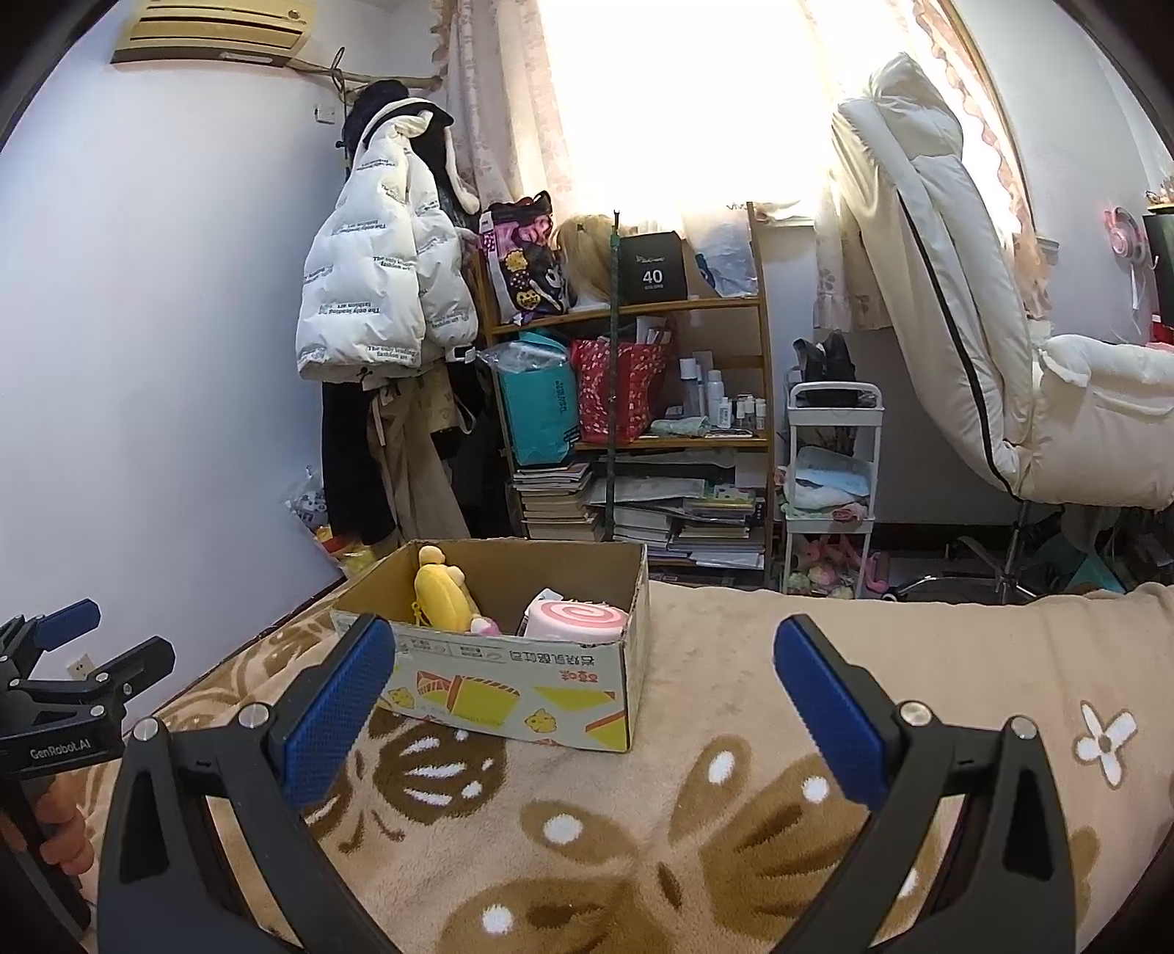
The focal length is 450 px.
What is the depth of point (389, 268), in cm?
82.4
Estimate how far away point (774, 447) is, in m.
0.96
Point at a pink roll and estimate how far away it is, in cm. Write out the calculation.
Position in the image: (580, 620)
Edges: (529, 618), (624, 627)
Span in the image = √((624 − 529)² + (627 − 618)²) = 95 px
Real span ≈ 6.6 cm
Distance from the camera = focal length × real span ÷ span in the image = 450 × 6.6 ÷ 95 = 31.3 cm
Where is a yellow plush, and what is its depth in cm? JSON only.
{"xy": [445, 597], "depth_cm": 39.0}
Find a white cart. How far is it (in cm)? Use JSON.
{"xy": [828, 485], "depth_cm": 84.0}
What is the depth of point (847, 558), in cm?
105.4
